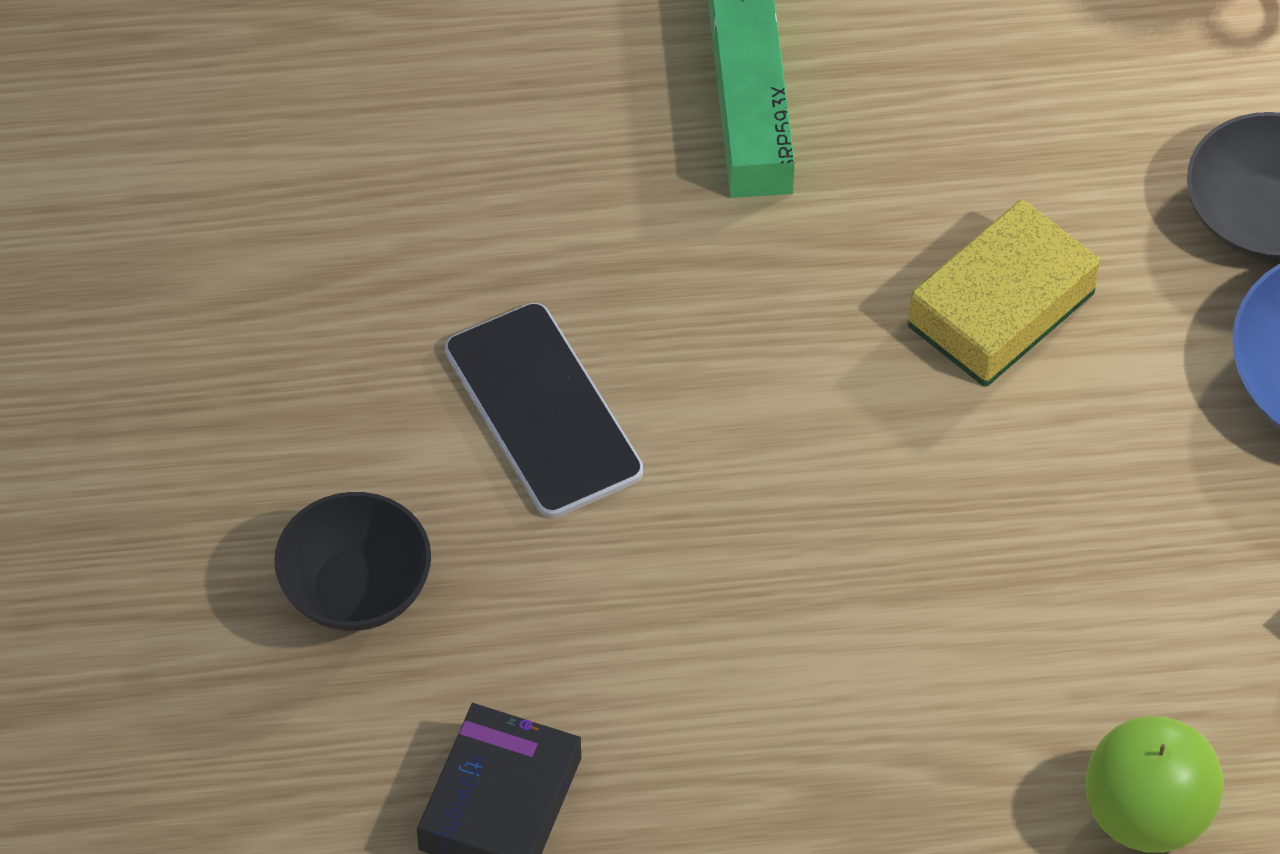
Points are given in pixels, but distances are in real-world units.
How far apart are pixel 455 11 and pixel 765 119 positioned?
25.0 centimetres

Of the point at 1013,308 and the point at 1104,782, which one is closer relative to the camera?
the point at 1104,782

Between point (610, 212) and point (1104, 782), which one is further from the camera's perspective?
point (610, 212)

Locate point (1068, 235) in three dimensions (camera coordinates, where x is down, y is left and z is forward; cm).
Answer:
(-12.7, -28.4, 270.3)

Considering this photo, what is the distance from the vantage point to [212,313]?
271.6cm

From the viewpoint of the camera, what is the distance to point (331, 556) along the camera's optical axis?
2607mm

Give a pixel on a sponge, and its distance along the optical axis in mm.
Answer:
(1003, 292), 2678 mm

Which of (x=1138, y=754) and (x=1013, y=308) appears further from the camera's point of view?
(x=1013, y=308)

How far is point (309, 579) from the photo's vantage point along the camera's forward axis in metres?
2.595

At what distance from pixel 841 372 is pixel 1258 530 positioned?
0.292 metres

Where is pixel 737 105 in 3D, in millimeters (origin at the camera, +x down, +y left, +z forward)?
(-218, -66, 2765)

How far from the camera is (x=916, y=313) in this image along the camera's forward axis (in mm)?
2689

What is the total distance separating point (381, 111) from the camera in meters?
2.809

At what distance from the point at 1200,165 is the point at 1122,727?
0.464 meters

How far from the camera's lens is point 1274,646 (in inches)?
101.45

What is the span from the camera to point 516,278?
8.963ft

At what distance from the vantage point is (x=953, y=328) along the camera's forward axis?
266.5 centimetres

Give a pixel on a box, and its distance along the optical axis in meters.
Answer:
(499, 786), 2.488 meters

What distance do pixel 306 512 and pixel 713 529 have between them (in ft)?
0.858
